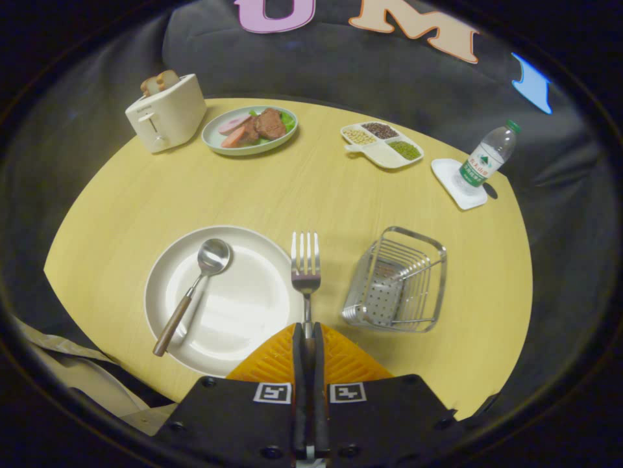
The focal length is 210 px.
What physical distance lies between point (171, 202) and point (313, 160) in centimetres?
27.1

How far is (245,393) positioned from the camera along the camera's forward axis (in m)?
0.054

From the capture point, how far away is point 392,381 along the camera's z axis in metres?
0.059

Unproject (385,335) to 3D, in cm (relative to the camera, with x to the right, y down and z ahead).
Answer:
(9.5, 14.7, 23.1)

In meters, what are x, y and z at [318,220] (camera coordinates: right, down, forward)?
(0.011, -0.022, 0.310)

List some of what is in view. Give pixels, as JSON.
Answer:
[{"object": "wire cutlery holder", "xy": [397, 281]}]

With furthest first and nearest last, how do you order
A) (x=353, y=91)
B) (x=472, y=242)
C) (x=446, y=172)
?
(x=353, y=91) > (x=446, y=172) > (x=472, y=242)

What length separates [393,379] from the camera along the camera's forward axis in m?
0.060

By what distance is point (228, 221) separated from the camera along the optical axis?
0.299 meters

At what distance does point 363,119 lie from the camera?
0.488 m

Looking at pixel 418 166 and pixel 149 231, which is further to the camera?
pixel 418 166

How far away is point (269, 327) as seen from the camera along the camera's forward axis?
0.740ft

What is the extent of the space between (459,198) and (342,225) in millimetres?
270

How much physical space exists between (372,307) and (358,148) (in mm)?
328

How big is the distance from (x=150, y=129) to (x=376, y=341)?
1.961 ft

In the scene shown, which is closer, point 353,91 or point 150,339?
point 150,339

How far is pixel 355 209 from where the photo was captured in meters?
0.325

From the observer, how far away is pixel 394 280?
263mm
